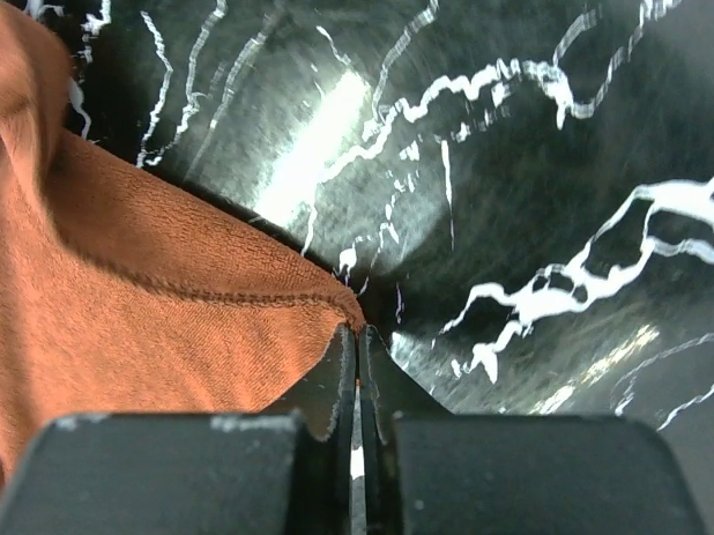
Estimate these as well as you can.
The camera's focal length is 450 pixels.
* **the spot at pixel x=98, y=20 camera depth:** 0.169 meters
* **farther item, the spot at pixel x=172, y=171 vs the spot at pixel x=114, y=411:** The spot at pixel x=114, y=411
* **closer one (the spot at pixel x=184, y=50, the spot at pixel x=101, y=272):** The spot at pixel x=184, y=50
* **distance from camera to the spot at pixel x=364, y=86:** 0.138 meters
* **est. distance the spot at pixel x=246, y=277 to the spot at pixel x=98, y=20:** 0.110 meters
* **the spot at pixel x=246, y=277 camera range:** 0.168 meters
